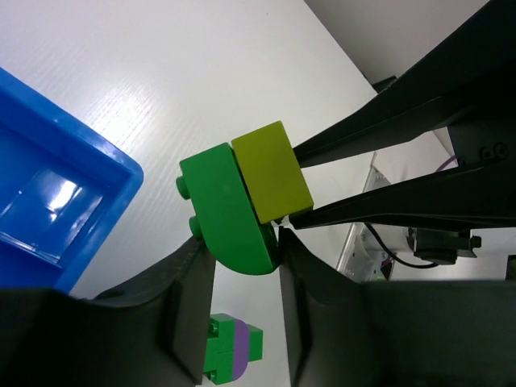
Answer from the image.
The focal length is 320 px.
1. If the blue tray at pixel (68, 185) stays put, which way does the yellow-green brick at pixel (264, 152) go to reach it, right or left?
left
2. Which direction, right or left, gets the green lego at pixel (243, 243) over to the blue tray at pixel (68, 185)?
left
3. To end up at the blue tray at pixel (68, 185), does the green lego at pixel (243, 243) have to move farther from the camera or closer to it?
farther
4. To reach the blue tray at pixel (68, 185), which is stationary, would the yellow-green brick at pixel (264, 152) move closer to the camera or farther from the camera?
farther
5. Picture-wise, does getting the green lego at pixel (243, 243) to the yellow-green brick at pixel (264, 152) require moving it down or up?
up
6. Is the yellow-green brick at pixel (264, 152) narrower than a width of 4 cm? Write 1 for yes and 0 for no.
1
